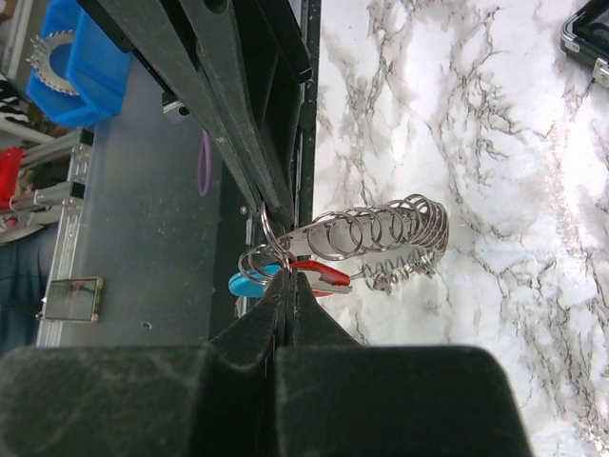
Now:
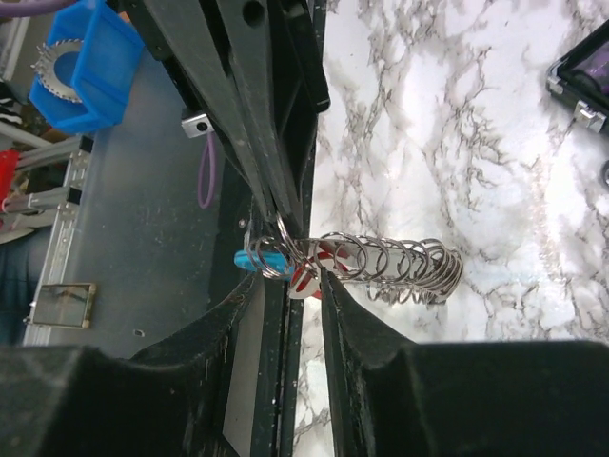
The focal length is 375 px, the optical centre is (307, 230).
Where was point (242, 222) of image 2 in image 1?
[243, 208]
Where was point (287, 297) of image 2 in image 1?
hidden
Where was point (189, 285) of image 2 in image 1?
[194, 275]
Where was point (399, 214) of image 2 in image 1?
[404, 193]
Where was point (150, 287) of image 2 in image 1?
[156, 278]
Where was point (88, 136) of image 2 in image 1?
[87, 129]
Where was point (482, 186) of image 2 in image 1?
[493, 158]
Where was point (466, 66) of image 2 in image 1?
[472, 30]
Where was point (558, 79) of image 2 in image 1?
[573, 36]
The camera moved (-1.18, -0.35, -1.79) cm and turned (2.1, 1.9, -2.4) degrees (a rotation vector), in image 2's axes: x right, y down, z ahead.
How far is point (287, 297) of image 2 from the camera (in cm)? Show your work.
In image 1: hidden, so can't triangulate
Depth by eye: about 47.7 cm
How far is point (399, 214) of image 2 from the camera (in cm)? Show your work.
In image 1: (404, 193)
Lens distortion: small
Without the rotation = (404, 193) rotated by (-2.1, -1.9, 2.4) degrees = (392, 211)
Parallax in x = 392 - 399 = -7 px, too small to triangulate
Depth by eye: about 43.0 cm
